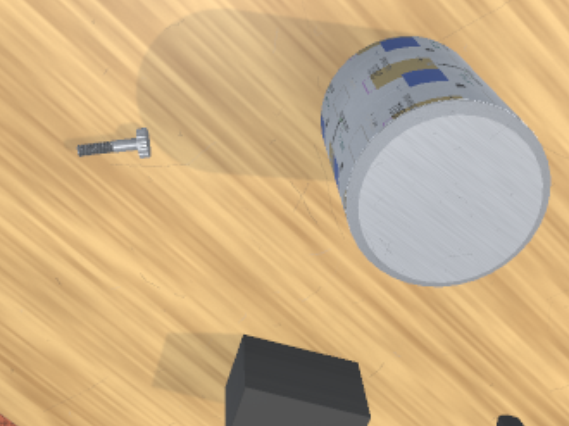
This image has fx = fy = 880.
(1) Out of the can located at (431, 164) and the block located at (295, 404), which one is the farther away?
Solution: block
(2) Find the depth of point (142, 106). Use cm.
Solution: 42.3
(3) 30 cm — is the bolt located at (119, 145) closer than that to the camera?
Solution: no
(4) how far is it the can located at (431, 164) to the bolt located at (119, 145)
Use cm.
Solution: 16.2
